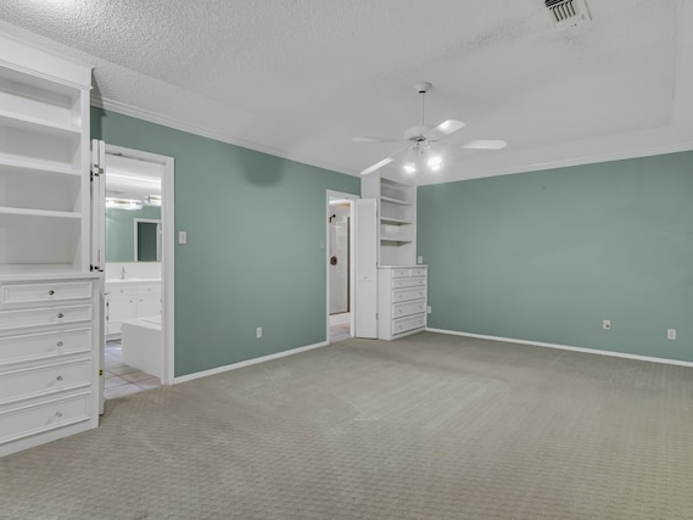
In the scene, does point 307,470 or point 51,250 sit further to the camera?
point 51,250

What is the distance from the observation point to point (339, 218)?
8347 millimetres

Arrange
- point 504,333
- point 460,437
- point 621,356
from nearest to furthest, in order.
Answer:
1. point 460,437
2. point 621,356
3. point 504,333

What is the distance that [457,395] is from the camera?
3371 mm

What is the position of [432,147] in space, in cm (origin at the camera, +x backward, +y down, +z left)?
(-395, -113, -87)

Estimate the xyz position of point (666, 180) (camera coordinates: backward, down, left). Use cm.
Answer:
(-434, -88, -357)

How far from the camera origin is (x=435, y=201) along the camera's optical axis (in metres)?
6.27

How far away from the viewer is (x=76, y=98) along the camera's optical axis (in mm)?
2884

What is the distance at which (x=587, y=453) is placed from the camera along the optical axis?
2348 millimetres

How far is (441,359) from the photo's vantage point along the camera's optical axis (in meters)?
4.54

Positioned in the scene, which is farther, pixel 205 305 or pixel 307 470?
pixel 205 305

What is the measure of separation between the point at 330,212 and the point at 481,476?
6.45 metres

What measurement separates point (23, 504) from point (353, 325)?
4313 mm

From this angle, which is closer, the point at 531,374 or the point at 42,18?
the point at 42,18

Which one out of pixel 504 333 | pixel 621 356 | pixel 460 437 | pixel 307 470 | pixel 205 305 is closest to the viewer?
pixel 307 470

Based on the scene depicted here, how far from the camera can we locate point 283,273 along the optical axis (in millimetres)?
4664

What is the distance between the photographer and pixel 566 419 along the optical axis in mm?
2856

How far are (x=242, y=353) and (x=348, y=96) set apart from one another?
9.11 feet

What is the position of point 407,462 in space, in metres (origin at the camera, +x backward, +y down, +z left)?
(-2.25, 1.16, -0.35)

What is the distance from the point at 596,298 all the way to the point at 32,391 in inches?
218

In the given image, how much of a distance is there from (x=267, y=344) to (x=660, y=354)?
14.6 ft

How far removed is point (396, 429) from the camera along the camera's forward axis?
2.70 metres

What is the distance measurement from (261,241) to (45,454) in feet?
8.51
